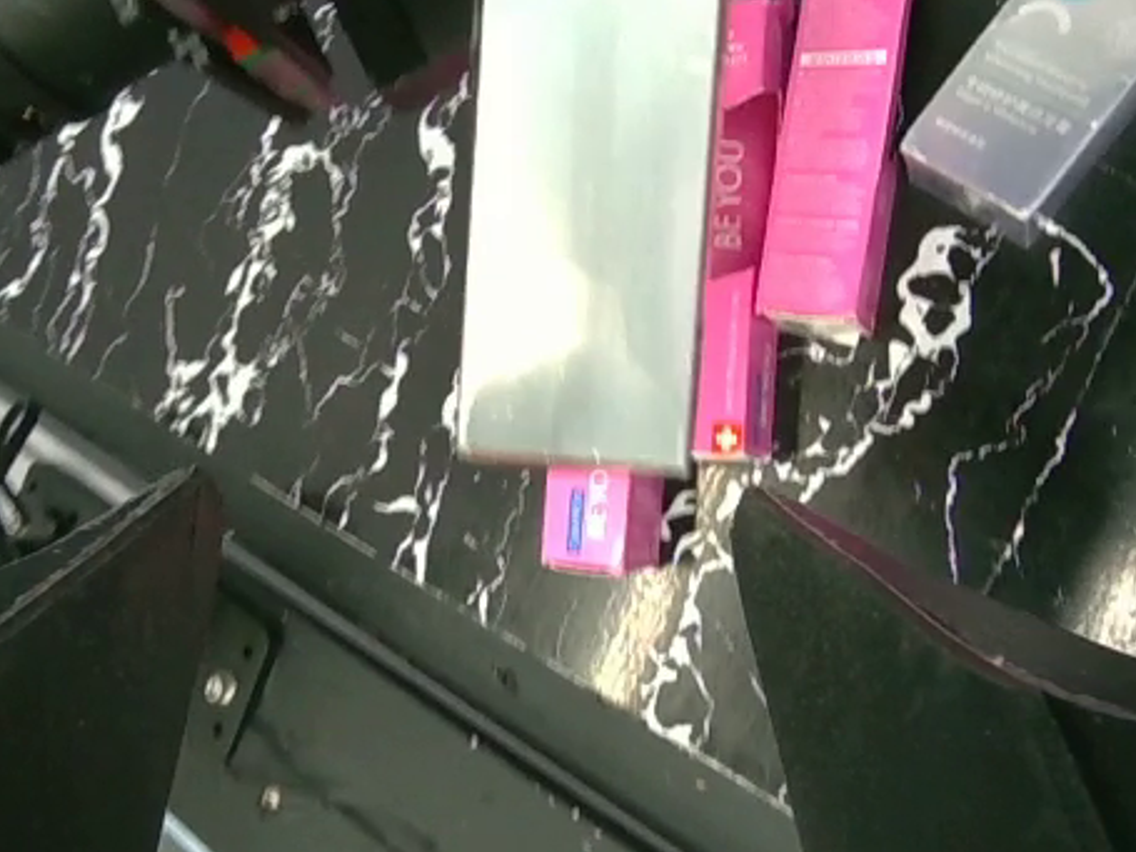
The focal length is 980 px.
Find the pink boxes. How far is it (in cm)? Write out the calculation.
Pixel: (845, 76)
Edge pixels: (793, 60), (902, 75)
Size in pixels = sqrt((902 - 793)^2 + (75 - 60)^2) = 110 px
Real size ≈ 3.4 cm
Distance = focal length * real size / size in pixels = 980 * 3.4 / 110 = 30.3 cm
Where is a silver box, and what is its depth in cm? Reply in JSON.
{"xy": [1092, 13], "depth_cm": 27.8}
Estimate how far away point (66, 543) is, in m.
0.12
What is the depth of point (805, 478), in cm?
34.0
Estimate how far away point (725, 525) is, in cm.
35.1
